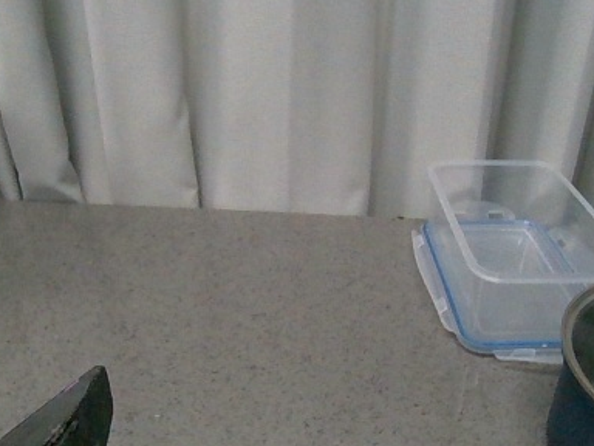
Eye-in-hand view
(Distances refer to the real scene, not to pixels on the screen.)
The direct distance between the spot at x=560, y=45 and the spot at x=307, y=370 works out to 39.8 cm.
A straight line from the spot at x=501, y=2 to the spot at x=62, y=53 would be 44.6 cm long.
From where the picture was taken, the spot at x=62, y=53 is about 65.6 cm away.
The spot at x=135, y=178 has a depth from the camera of 70.4 cm.
Between the spot at x=307, y=370 and the spot at x=501, y=2, the one lying at greater depth is the spot at x=501, y=2.
From the spot at x=246, y=318 to the spot at x=135, y=178 it is 25.6 cm.
Relative to the camera, the spot at x=170, y=233 sits at a depth of 67.4 cm.
The depth at the spot at x=560, y=45 is 59.8 cm.
